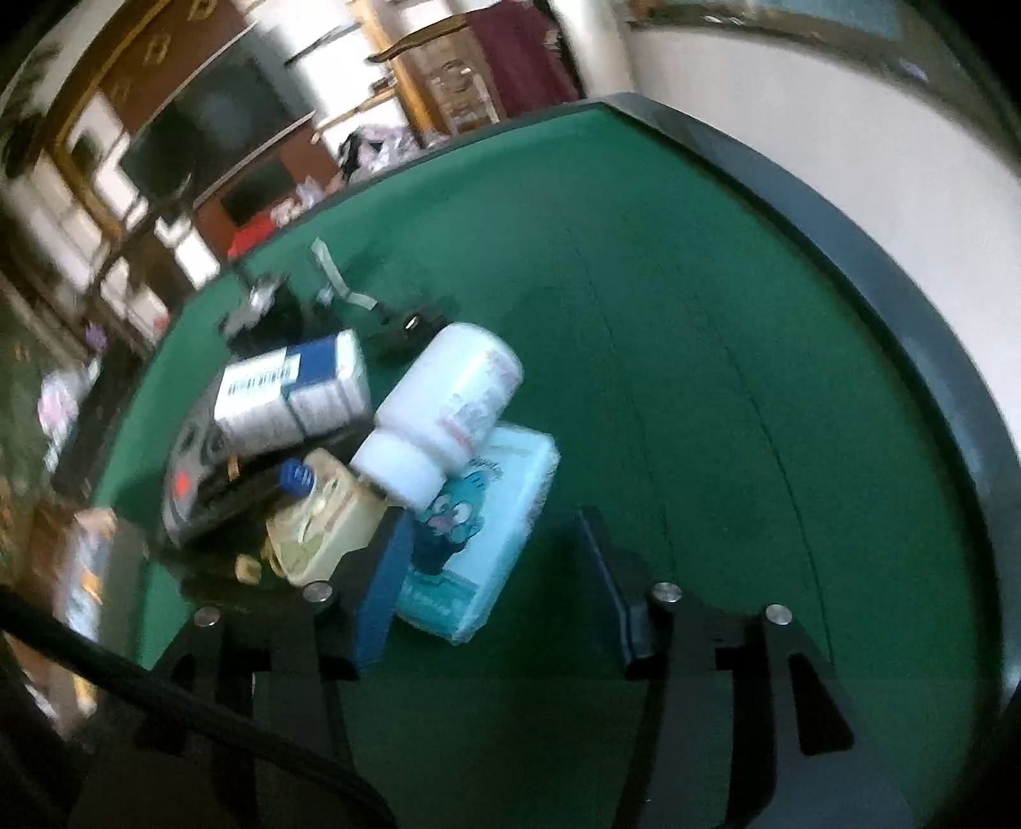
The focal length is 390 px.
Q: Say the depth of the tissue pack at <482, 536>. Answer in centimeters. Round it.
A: 12 cm
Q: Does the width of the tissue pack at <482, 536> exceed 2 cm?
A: yes
